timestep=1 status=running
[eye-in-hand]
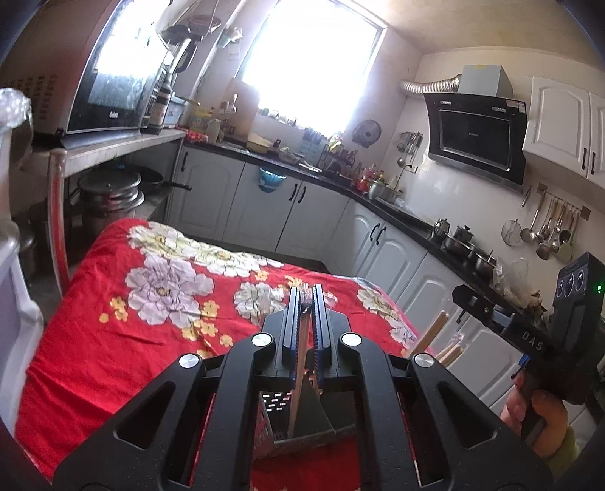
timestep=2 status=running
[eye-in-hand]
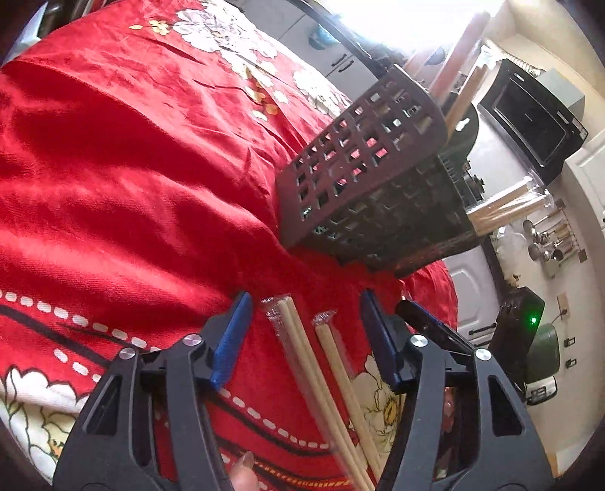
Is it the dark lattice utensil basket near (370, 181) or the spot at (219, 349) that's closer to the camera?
the spot at (219, 349)
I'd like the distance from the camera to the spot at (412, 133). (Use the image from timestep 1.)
roughly 1.92 m
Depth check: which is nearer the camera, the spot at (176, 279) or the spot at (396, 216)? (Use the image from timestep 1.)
the spot at (176, 279)
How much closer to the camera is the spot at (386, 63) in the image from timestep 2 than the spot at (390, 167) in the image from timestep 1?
0.68 m
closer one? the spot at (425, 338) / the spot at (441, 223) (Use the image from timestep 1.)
the spot at (425, 338)
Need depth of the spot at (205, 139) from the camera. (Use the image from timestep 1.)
roughly 1.23 m
